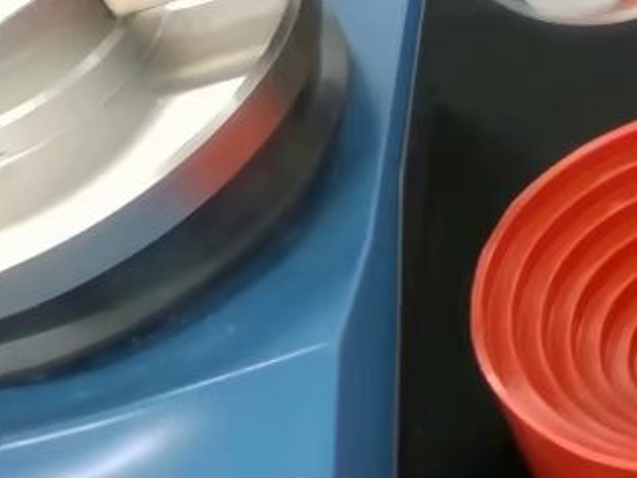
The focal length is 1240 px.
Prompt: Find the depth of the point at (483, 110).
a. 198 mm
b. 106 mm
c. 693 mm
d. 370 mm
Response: d

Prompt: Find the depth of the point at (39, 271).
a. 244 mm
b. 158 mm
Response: a

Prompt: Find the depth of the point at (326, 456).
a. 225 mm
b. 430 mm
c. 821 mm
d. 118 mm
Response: a

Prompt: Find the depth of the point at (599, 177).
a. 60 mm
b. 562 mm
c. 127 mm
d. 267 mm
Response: d

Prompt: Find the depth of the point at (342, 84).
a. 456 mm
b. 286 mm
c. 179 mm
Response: b

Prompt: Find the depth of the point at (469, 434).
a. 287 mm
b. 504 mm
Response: a

